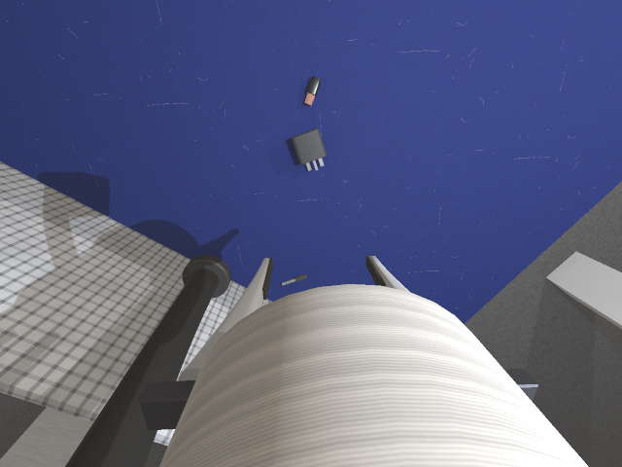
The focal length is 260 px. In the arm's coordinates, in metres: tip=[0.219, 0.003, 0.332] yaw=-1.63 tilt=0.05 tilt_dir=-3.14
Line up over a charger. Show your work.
Charger: pixel (309, 148)
Where the gripper would land: (306, 168)
Gap right in the image ≈ 0.005 m
Gap up in the image ≈ 0.035 m
Image right, in the arm's axes = (cos(yaw), sin(yaw)) = (cos(-1.63), sin(-1.63)) = (-0.059, -0.998)
Image up, in the arm's axes = (-sin(yaw), cos(yaw)) = (0.998, -0.059)
Move = gap right * image right + gap up * image up = 0.005 * (-0.059, -0.998) + 0.035 * (0.998, -0.059) = (0.035, -0.007) m
Target = tip + move = (0.219, 0.003) + (0.035, -0.007) = (0.254, -0.004) m
Length of the move = sqrt(0.035^2 + (-0.007)^2) = 0.036 m
Already lined up (within 0.02 m)? 0.036 >= 0.02, so no
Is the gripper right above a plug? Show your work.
Plug: pixel (312, 89)
Where the gripper would land: (306, 168)
Gap right in the image ≈ 0.010 m
Gap up in the image ≈ 0.119 m
Image right, in the arm's axes = (cos(yaw), sin(yaw)) = (cos(-1.63), sin(-1.63)) = (-0.059, -0.998)
Image up, in the arm's axes = (-sin(yaw), cos(yaw)) = (0.998, -0.059)
Move = gap right * image right + gap up * image up = 0.010 * (-0.059, -0.998) + 0.119 * (0.998, -0.059) = (0.118, -0.017) m
Target = tip + move = (0.219, 0.003) + (0.118, -0.017) = (0.337, -0.014) m
Length of the move = sqrt(0.118^2 + (-0.017)^2) = 0.119 m
Lined up (within 0.02 m)? 0.119 >= 0.02, so no
